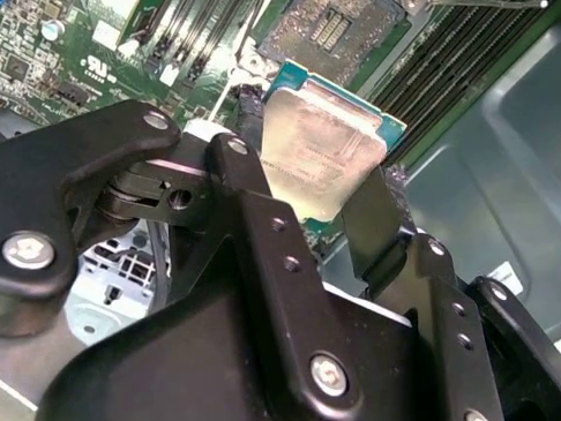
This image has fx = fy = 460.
I'd like the distance from the camera to the cpu at pixel 316,149.
Answer:
146 mm
distance from camera to the thin locking lever at pixel 498,4?
Answer:
175 mm
Depth reading at the spot at pixel 185,144?
Answer:
111 mm
Is the spot at pixel 506,23 more in the foreground than the spot at pixel 215,270?
Answer:
nope
Say which is more distant from the camera: the spot at pixel 493,153 or the spot at pixel 308,343.
Answer:
the spot at pixel 493,153
hey which is further back, the spot at pixel 181,22 or the spot at pixel 252,240
Answer:
the spot at pixel 181,22
If you measured straight from the spot at pixel 308,343 to the cpu at pixel 316,149 with a ruler, what would you get?
Answer:
89 mm
